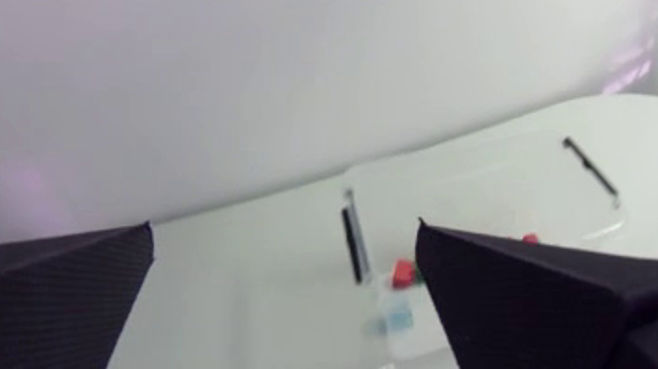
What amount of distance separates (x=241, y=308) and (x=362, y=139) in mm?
359

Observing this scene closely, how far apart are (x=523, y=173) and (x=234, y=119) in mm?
431

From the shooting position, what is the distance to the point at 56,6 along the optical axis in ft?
1.450

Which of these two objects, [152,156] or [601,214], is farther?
[152,156]

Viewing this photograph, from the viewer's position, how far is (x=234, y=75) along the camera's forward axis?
59.6 cm

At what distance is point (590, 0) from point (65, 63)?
0.997 m

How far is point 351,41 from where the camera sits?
2.035 feet

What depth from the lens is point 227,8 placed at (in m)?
0.529

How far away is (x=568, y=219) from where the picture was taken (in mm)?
460

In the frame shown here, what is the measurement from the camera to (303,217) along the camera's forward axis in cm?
68.3

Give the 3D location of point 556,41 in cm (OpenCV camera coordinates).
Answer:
(48.4, -27.6, 74.9)

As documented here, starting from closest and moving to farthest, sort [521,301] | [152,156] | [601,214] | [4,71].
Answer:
[521,301]
[601,214]
[4,71]
[152,156]

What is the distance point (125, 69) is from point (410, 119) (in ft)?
1.614

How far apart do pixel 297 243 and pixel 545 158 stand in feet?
1.239

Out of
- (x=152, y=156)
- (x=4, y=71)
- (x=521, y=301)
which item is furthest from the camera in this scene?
(x=152, y=156)

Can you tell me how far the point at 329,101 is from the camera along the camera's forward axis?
67.3 centimetres

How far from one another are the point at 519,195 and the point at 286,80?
0.380 meters

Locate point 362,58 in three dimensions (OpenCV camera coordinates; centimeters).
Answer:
(5.5, -19.8, 64.5)

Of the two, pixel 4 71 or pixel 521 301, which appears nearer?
pixel 521 301

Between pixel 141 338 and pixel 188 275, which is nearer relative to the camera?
pixel 141 338

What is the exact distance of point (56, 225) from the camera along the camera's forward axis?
65.7cm

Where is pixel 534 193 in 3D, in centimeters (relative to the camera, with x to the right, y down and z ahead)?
(26.6, 1.9, 49.9)

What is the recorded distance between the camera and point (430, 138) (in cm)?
78.8
